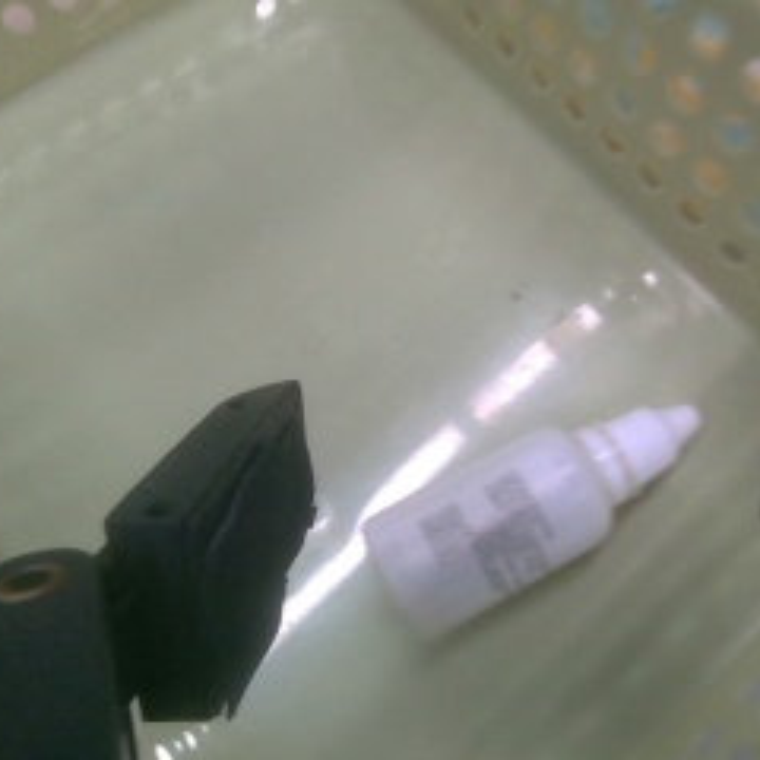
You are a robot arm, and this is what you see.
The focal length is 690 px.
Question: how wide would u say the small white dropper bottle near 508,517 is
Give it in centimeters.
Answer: Something like 2.8 centimeters.

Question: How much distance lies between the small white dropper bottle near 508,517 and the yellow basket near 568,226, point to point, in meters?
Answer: I get 0.096 meters.

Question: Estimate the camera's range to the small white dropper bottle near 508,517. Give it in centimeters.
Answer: Depth: 14.9 centimeters.

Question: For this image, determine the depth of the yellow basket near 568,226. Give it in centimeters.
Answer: Depth: 20.4 centimeters.

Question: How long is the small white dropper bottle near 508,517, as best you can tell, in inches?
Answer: Around 3.3 inches long.

